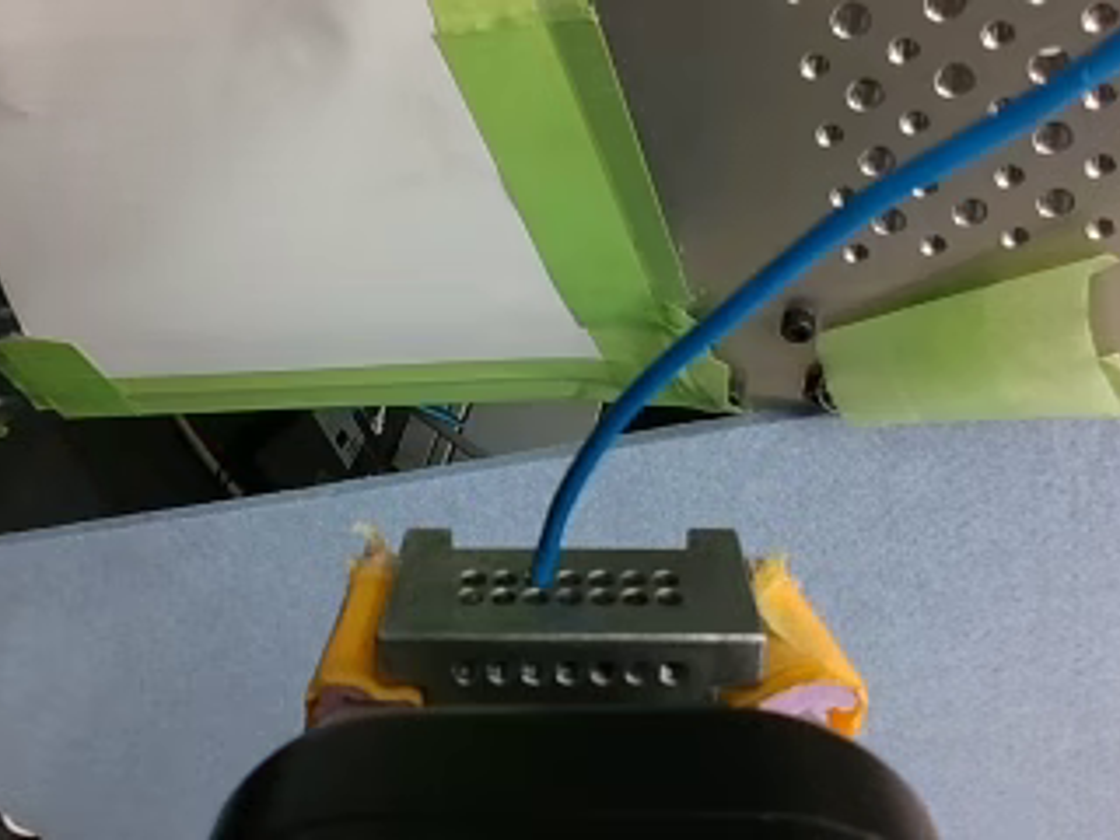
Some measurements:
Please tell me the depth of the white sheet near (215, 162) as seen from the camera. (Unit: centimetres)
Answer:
Estimated at 34.0 cm.
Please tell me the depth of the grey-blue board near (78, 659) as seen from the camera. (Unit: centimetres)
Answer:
Estimated at 50.3 cm.
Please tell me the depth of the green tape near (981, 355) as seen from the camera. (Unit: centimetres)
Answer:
Estimated at 30.0 cm.
